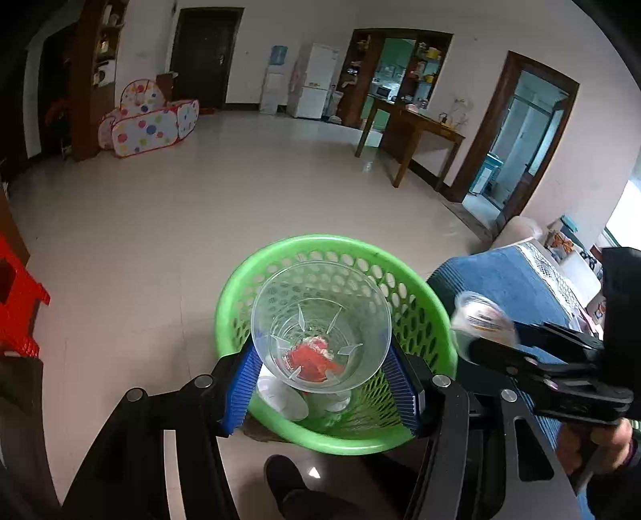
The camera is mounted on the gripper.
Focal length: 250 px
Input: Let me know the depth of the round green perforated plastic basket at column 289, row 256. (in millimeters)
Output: Approximately 315mm.
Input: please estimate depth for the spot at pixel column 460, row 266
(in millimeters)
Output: Approximately 321mm.
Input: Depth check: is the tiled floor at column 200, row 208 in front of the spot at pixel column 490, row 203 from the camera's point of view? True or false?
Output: True.
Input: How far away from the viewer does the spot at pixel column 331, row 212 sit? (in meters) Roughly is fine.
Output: Approximately 1.64m.
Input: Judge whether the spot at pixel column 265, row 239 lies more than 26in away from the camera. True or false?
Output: True.
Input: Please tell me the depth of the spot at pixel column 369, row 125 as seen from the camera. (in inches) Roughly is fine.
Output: Approximately 95in.
